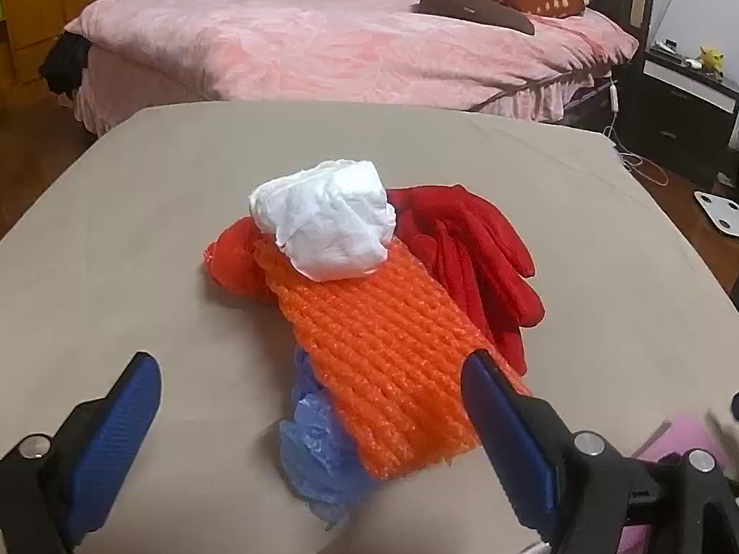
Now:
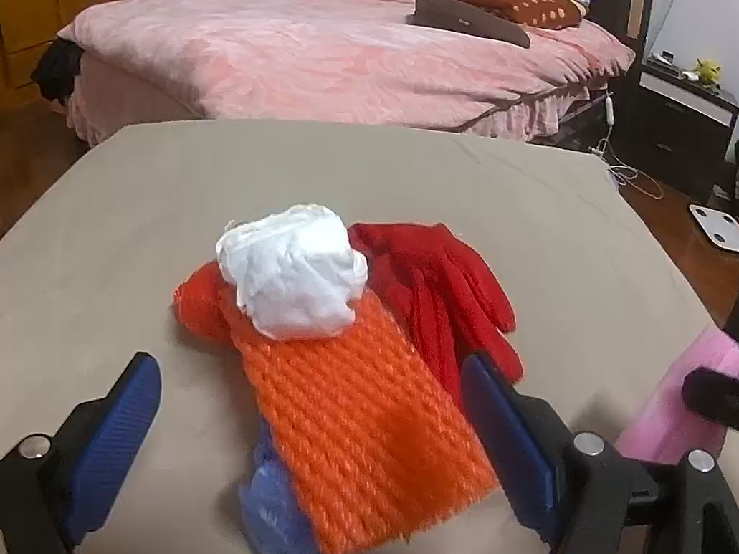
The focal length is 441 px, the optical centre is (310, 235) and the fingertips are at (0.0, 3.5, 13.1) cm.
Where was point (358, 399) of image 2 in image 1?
[393, 330]
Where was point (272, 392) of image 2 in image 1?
[311, 326]
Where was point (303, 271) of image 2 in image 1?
[341, 209]
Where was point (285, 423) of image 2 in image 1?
[326, 352]
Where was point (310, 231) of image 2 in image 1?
[345, 173]
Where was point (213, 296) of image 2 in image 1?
[246, 248]
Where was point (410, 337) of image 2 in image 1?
[437, 279]
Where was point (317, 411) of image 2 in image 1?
[356, 340]
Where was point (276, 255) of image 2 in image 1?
[314, 195]
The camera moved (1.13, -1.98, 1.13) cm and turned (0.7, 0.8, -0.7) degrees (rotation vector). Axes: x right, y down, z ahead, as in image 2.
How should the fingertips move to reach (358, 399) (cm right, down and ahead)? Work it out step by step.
Same point in image 1: (393, 330)
Lens distortion: too large to triangulate
Estimated depth ≈ 14.4 cm
Right of the camera ≈ 1.6 cm
Down from the camera ≈ 5.7 cm
Offset = (right, down, depth) − fingertips = (1.6, 5.7, 14.4) − (0.0, 3.5, 13.1) = (1.6, 2.2, 1.3) cm
If I closed now, would that point be between the fingertips? no
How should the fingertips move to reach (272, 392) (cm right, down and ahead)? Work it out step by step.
Same point in image 1: (311, 326)
Lens distortion: too large to triangulate
Estimated depth ≈ 15.0 cm
Right of the camera ≈ -1.4 cm
Down from the camera ≈ 5.6 cm
Offset = (right, down, depth) − fingertips = (-1.4, 5.6, 15.0) − (0.0, 3.5, 13.1) = (-1.4, 2.1, 1.9) cm
If I closed now, would that point be between the fingertips? no
